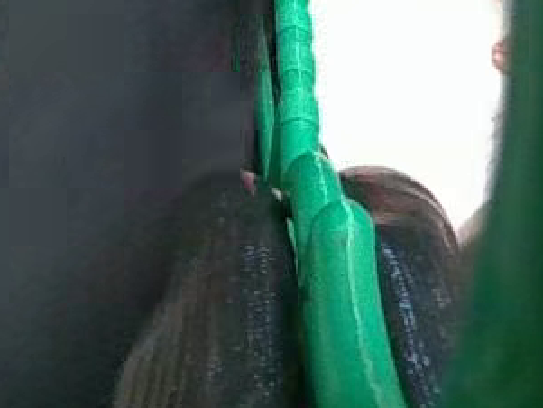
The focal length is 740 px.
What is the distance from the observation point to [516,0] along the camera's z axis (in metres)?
0.044

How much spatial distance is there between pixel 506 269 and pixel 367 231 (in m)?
0.021

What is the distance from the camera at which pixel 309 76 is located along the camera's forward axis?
97mm

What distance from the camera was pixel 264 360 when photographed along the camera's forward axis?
55 mm

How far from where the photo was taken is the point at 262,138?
9.9 cm

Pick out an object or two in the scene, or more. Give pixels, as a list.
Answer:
- green hanger (294,141)

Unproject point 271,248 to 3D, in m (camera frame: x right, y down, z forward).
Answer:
(0.000, 0.004, 0.065)

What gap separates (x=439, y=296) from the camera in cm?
6.1

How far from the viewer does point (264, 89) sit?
0.103m

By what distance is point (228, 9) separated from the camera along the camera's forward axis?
0.111m

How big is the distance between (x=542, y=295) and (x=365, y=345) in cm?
1.6

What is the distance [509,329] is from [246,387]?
19mm

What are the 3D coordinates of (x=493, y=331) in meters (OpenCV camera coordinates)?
(0.014, 0.008, 0.046)

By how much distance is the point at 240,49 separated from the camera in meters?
0.107

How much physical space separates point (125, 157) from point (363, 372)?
0.186 ft
